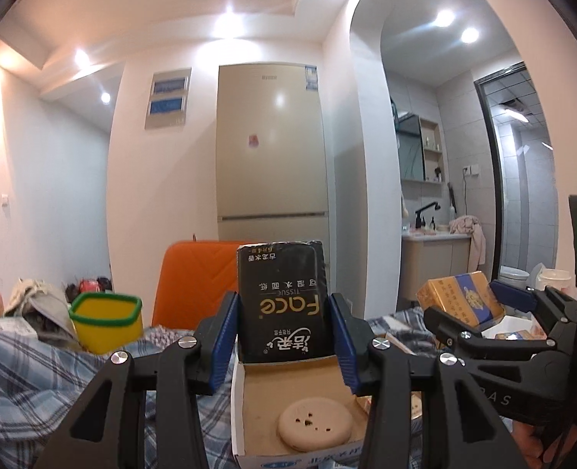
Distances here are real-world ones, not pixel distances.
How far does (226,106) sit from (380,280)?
4.104ft

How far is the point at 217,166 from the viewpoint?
101.6 cm

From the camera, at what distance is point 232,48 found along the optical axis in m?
1.432

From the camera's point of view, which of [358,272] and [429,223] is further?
[429,223]

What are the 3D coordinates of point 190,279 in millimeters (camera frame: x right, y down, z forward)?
(-247, 115, 557)

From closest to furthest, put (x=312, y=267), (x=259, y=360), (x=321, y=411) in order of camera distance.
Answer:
(x=259, y=360) < (x=312, y=267) < (x=321, y=411)

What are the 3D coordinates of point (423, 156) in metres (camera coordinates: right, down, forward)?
(1.193, -0.683, 1.755)

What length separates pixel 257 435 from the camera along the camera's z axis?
0.189 m

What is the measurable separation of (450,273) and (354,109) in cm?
129.7

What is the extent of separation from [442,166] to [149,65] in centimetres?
272.5

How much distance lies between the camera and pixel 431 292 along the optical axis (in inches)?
6.02

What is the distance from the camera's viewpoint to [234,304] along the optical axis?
0.348 feet

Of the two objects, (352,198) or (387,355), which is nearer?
(387,355)

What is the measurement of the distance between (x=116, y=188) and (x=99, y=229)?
176.5 cm

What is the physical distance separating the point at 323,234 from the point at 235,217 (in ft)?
1.377

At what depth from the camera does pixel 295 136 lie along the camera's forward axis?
107.2cm

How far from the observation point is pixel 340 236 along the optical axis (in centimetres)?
162.8

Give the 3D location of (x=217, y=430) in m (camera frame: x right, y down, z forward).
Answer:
(-0.079, 0.223, 0.191)

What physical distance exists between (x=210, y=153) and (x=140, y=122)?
64.6cm

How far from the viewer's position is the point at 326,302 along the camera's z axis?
0.368ft

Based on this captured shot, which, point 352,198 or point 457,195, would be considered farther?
point 457,195

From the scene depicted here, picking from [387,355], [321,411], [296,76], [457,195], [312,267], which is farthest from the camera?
[457,195]

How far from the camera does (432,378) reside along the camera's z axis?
6.0 centimetres
